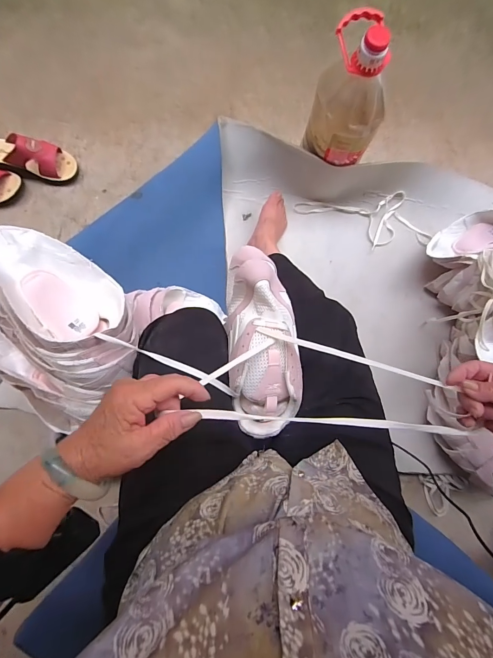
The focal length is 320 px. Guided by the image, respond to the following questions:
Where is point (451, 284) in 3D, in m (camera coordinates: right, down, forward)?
(0.494, -0.103, 0.747)

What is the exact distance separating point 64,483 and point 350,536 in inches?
8.50

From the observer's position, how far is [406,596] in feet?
0.656

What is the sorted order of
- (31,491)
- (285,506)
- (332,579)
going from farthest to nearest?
(285,506) → (31,491) → (332,579)

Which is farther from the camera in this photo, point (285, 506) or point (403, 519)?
point (403, 519)

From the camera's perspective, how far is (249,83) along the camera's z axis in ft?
3.018

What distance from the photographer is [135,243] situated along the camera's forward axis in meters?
0.762

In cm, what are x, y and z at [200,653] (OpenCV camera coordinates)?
(-2.4, 17.8, 16.8)

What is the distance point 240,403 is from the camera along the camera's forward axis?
45.3 cm

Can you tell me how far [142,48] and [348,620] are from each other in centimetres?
122.8

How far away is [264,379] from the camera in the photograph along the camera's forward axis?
0.415 meters

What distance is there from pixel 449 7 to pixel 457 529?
1455 mm

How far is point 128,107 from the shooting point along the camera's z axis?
0.890 metres

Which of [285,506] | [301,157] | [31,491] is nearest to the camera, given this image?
[31,491]

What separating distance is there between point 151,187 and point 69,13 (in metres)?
0.609

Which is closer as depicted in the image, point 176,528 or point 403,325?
point 176,528

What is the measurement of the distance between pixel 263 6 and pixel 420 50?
48.9cm

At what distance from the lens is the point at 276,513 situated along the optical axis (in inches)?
11.50

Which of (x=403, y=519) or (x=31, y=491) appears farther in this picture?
(x=403, y=519)

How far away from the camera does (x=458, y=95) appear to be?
3.128 ft

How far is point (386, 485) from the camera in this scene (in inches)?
15.72

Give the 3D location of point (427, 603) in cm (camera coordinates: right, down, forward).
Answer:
(12.1, 18.2, 19.8)

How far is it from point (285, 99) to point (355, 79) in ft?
1.230
